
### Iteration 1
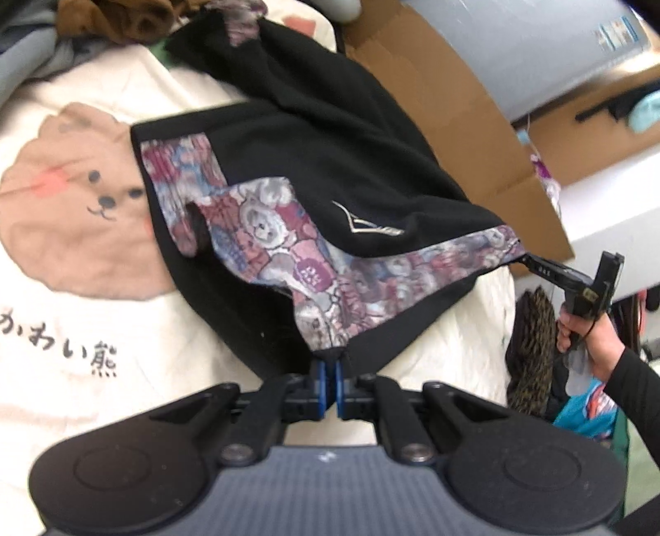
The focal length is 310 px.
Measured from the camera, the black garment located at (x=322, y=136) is 36 centimetres away.
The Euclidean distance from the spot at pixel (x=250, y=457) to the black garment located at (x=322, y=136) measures 38 centimetres.
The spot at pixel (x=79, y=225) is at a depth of 17 centimetres.

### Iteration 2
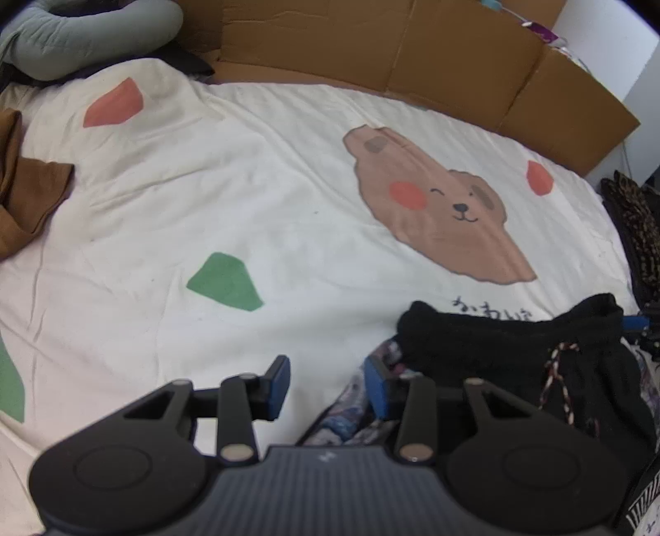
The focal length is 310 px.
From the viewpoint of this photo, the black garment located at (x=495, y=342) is 20 centimetres away.

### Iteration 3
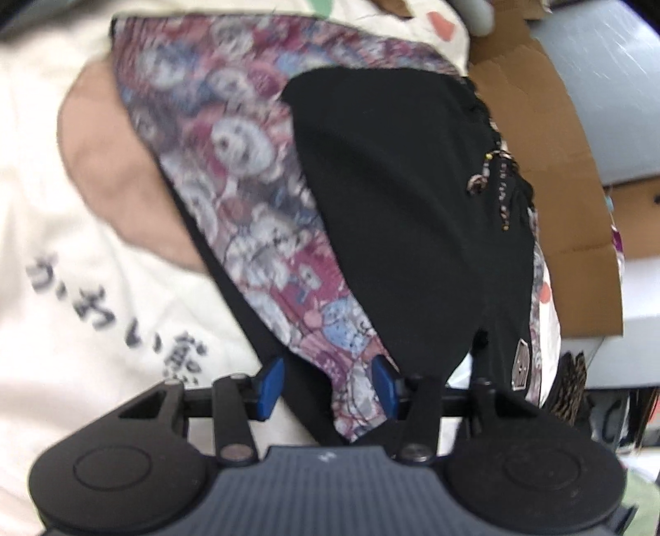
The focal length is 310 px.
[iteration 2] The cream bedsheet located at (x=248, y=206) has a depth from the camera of 23 centimetres.
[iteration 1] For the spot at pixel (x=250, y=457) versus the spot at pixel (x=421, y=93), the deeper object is the spot at pixel (x=421, y=93).
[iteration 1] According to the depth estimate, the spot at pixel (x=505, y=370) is 55 centimetres from the camera.
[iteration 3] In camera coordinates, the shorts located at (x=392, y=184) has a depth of 23 centimetres.
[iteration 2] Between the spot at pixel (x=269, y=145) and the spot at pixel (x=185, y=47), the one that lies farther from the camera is the spot at pixel (x=185, y=47).
